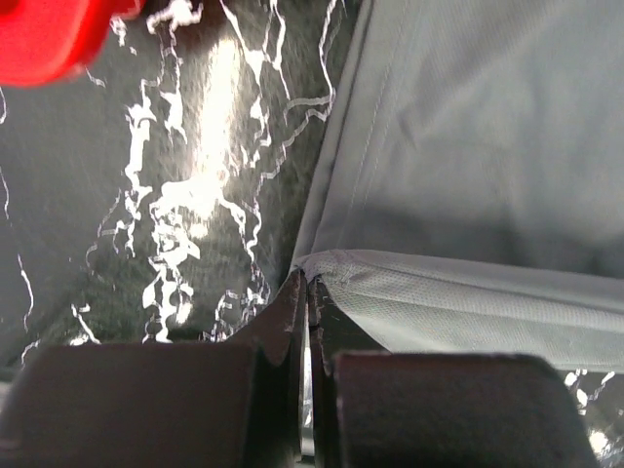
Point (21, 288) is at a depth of 211 millimeters.
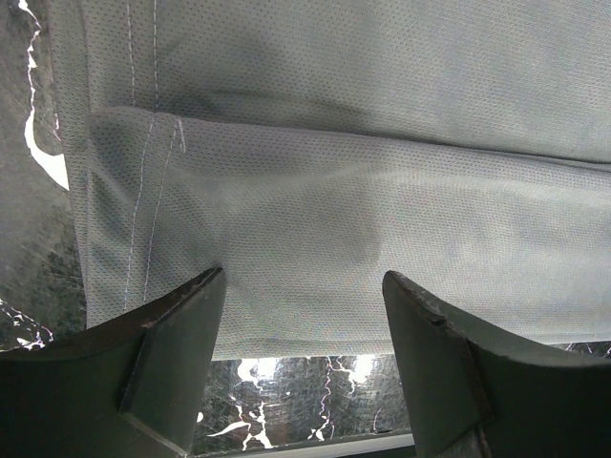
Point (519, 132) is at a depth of 145 millimeters.
